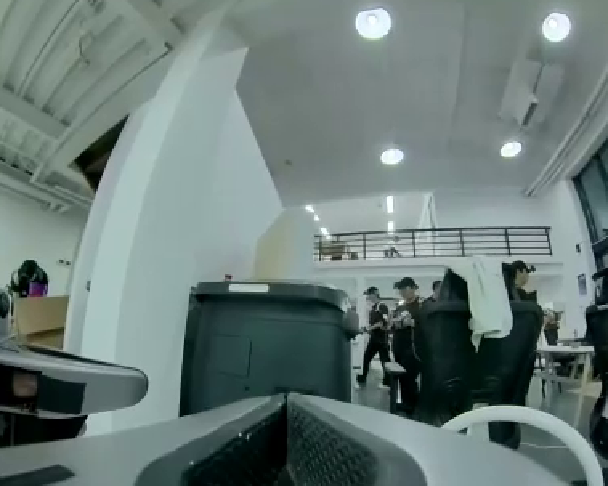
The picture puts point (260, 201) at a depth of 3.2 meters.
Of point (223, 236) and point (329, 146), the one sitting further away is point (329, 146).
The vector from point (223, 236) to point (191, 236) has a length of 1.7 meters.
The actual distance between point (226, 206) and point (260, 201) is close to 0.8 meters.
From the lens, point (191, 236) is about 0.8 meters away.
